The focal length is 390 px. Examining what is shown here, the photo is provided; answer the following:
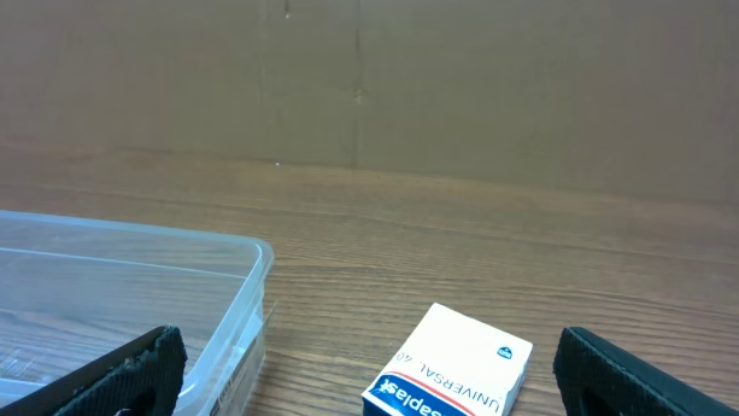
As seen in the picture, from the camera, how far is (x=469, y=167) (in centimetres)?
60.6

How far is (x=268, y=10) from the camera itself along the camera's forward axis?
1.751ft

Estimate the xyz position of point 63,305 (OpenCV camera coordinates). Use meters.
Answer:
(-0.276, 0.088, 0.346)

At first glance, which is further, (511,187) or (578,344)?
(511,187)

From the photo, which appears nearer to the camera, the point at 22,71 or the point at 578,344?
the point at 578,344

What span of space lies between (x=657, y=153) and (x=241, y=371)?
61.0 cm

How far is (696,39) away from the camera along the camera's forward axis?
485 millimetres

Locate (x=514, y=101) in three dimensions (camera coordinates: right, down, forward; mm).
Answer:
(203, -149, 550)

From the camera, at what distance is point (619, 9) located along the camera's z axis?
1.575 ft

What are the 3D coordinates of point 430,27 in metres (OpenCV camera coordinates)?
(0.082, -0.241, 0.518)

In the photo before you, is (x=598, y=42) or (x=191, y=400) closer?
(x=191, y=400)

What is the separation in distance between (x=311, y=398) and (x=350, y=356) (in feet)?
0.154

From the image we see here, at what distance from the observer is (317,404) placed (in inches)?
10.91

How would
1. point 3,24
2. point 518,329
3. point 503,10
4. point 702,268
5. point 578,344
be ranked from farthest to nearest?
point 3,24, point 503,10, point 702,268, point 518,329, point 578,344

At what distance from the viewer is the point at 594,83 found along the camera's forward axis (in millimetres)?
524

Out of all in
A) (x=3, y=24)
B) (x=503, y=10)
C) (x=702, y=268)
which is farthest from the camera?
(x=3, y=24)

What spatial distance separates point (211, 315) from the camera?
1.049 feet

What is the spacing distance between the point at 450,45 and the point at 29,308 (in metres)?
0.547

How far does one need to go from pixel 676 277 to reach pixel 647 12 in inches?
12.60

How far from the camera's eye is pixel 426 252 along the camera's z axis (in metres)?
0.445

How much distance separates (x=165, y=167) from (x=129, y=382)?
24.33 inches

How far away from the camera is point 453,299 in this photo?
1.241 feet

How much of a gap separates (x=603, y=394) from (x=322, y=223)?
0.428m
